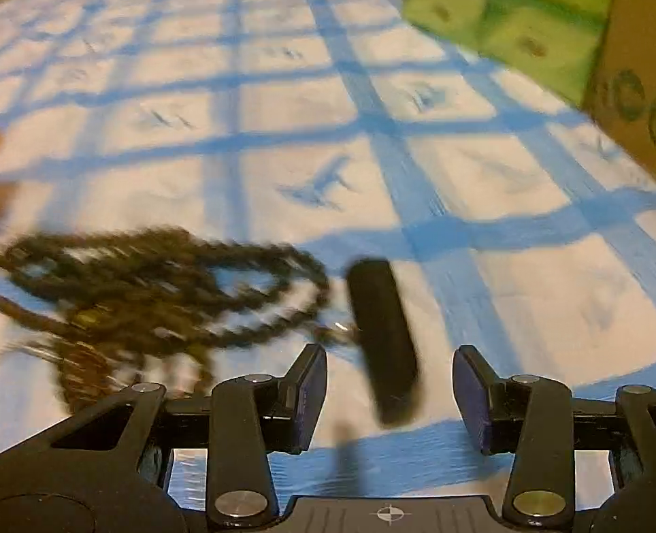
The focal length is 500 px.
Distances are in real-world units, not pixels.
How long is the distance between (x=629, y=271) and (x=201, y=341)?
21.5 centimetres

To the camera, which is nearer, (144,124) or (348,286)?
(348,286)

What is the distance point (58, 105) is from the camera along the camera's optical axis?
0.393 metres

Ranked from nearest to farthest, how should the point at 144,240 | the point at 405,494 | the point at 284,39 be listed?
1. the point at 405,494
2. the point at 144,240
3. the point at 284,39

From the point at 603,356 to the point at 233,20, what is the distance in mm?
531

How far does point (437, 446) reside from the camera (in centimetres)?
17.8

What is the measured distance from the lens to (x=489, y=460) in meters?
0.172

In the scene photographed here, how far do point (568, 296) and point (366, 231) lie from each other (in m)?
0.109

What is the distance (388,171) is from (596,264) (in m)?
0.136

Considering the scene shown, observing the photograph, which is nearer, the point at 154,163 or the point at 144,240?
the point at 144,240

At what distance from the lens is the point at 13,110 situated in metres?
0.396

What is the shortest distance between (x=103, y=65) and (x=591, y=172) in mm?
457

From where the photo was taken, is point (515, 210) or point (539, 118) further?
point (539, 118)

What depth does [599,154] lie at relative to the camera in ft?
1.033

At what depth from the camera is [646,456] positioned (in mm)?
60

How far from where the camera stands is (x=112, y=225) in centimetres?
27.6

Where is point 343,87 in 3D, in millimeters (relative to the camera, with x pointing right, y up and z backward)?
(11, 145, -395)

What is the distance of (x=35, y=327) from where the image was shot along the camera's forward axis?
0.723 ft

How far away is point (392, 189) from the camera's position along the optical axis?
0.293 metres

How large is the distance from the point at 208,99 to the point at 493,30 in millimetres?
271

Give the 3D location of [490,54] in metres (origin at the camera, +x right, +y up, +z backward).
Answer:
(0.153, 0.204, -0.441)

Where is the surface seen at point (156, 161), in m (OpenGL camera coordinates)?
(-0.116, 0.068, -0.323)

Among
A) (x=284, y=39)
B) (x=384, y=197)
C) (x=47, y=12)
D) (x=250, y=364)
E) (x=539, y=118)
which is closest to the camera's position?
(x=250, y=364)
